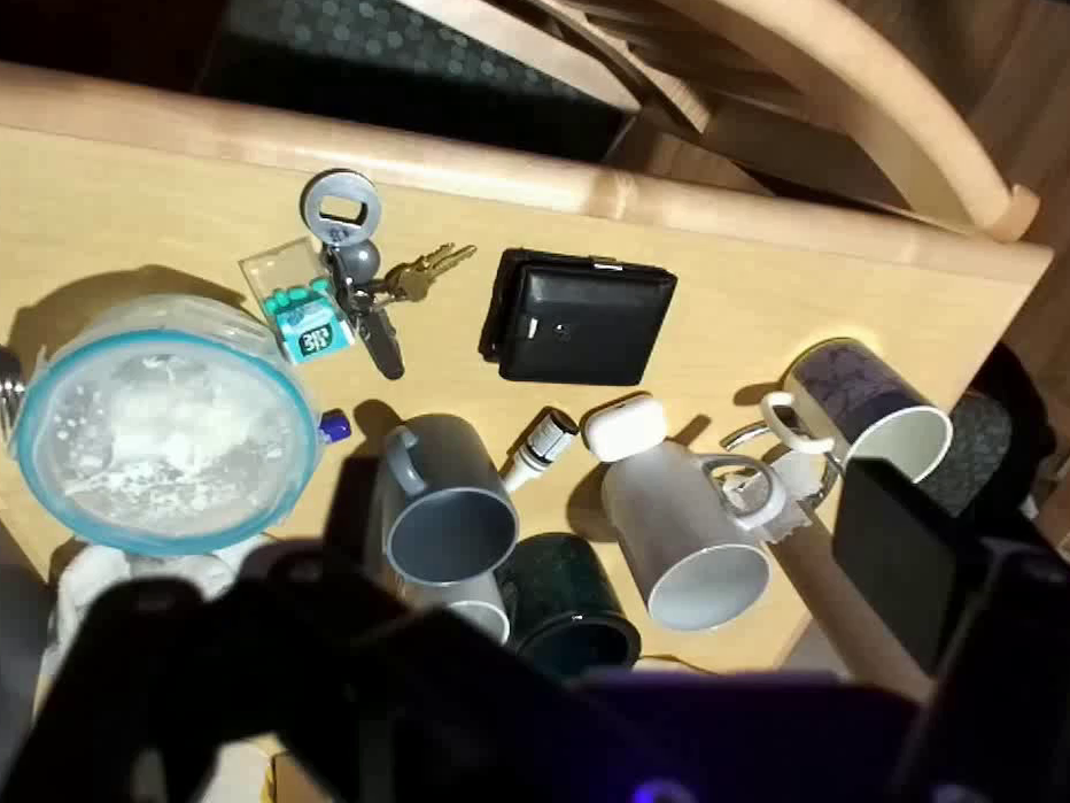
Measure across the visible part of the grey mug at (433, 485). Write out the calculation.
True span ≈ 11.6 cm
Endpoints: (412, 420), (465, 579)
Span in pixels = sqrt((465 - 412)^2 + (579 - 420)^2) = 168 px
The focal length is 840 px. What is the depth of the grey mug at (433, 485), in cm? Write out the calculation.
Distance = focal length * true span / span in pixels = 840 * 11.6 / 168 = 58.0 cm
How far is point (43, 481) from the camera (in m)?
0.456
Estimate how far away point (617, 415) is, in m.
0.619
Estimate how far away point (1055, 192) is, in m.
1.656
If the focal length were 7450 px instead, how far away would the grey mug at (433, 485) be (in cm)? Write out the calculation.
Distance = focal length * true span / span in pixels = 7450 * 11.6 / 168 = 514.4 cm
